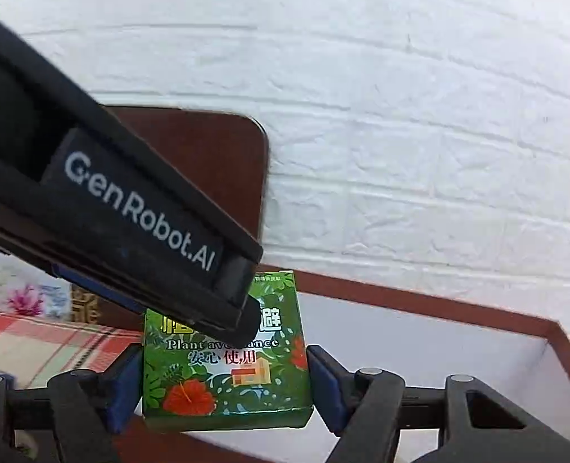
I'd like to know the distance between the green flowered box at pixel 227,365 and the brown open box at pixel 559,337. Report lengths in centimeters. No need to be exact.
28 cm
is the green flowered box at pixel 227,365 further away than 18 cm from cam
No
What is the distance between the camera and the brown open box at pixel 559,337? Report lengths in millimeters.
269 mm
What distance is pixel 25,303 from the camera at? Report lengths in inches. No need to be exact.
17 in
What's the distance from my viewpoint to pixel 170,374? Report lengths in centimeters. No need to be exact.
12 cm
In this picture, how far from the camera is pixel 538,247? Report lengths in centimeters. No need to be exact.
45 cm
